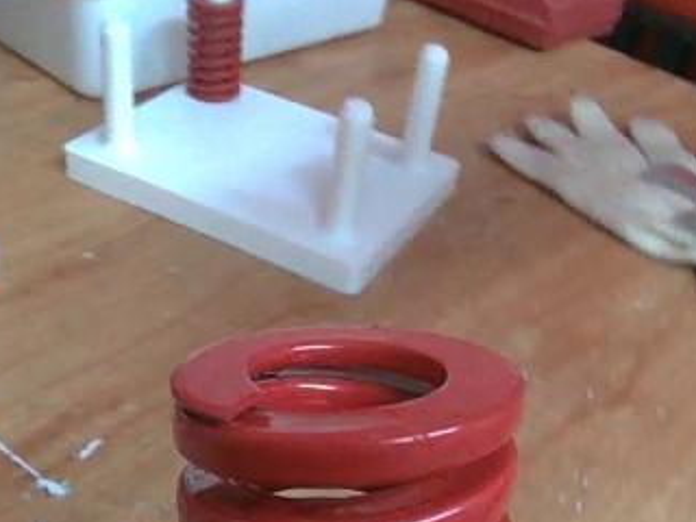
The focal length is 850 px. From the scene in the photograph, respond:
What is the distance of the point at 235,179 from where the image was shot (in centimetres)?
40.0

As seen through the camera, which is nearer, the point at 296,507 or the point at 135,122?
the point at 296,507

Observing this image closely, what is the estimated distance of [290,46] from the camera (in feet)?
1.864

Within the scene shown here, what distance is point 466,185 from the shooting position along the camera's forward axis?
0.458 m

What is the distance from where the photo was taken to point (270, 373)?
0.253 ft

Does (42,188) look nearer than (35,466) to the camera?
No

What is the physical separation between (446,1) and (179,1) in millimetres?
265

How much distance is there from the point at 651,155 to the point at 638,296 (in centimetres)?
14.6

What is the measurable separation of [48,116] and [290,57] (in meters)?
0.173

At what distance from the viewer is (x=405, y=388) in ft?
0.259

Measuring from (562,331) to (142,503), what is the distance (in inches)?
7.56

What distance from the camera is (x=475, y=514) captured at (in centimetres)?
6.4

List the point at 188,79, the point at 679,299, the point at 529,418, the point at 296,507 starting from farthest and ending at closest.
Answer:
the point at 188,79 → the point at 679,299 → the point at 529,418 → the point at 296,507

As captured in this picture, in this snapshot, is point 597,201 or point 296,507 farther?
point 597,201

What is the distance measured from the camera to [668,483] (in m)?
0.297

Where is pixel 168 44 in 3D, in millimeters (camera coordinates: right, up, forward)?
(-100, 120, 484)

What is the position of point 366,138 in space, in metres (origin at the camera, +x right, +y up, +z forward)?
(0.007, 0.048, 0.345)

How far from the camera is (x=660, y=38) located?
705 millimetres

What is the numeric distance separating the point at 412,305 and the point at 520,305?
0.050m

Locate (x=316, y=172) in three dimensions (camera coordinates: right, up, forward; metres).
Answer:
(-0.015, 0.042, 0.416)

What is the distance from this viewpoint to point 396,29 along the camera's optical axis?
2.089ft

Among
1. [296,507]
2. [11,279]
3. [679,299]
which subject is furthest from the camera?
[679,299]

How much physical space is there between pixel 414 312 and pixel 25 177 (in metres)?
0.197
